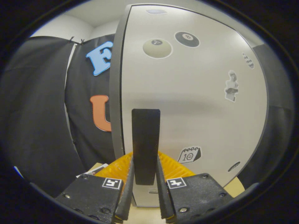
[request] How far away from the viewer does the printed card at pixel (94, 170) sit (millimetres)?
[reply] I'd estimate 495 millimetres.
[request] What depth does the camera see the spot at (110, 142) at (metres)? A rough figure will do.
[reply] The spot at (110, 142) sits about 0.73 metres away.
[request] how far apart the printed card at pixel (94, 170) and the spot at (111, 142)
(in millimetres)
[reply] I get 289 millimetres.
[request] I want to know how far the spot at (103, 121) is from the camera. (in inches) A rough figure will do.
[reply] It's roughly 28 inches from the lens.
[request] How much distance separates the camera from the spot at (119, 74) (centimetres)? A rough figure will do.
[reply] I'd estimate 13 centimetres.
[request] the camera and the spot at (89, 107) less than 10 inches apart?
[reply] no
